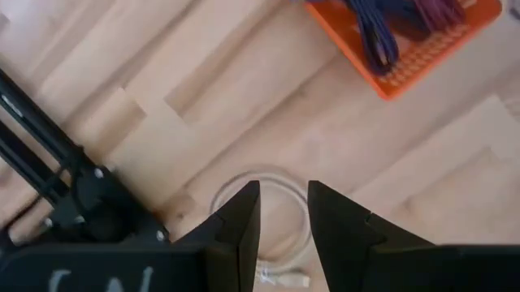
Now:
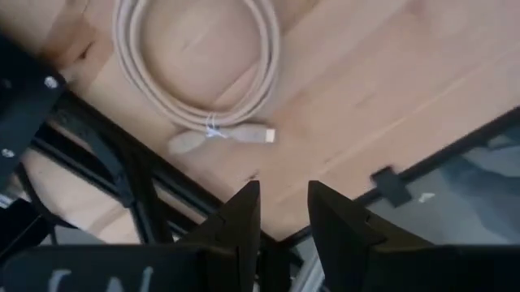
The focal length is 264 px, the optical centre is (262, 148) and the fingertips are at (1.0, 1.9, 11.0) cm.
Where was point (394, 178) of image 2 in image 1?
out of view
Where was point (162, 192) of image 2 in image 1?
out of view
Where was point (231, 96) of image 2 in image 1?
[278, 251]
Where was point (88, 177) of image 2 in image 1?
out of view
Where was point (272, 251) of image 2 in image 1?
out of view
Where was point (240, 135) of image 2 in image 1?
[285, 281]
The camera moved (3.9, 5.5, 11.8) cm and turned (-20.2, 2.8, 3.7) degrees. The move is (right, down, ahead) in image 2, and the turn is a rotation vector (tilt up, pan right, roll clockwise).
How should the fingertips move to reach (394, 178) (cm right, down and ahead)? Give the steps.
Match in image 1: out of view, so can't triangulate
Depth by eye ≈ 28.6 cm
Right of the camera ≈ 14.5 cm
Down from the camera ≈ 3.3 cm
Offset = (right, down, depth) − fingertips = (14.5, 3.3, 28.6) − (1.0, 1.9, 11.0) = (13.5, 1.4, 17.6) cm
Would closing now pinch that exact spot? no
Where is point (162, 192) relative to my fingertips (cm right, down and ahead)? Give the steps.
Match in image 1: out of view, so can't triangulate
Depth by eye ≈ 30.0 cm
Right of the camera = (x − centre x) × depth / focal length = (162 − 262) × 30.0 / 264 = -11.4 cm
Down from the camera = (y − centre y) × depth / focal length = (192 − 148) × 30.0 / 264 = 5.0 cm
Offset = (right, down, depth) − fingertips = (-11.4, 5.0, 30.0) − (1.0, 1.9, 11.0) = (-12.4, 3.1, 19.0) cm
Would closing now pinch that exact spot? no
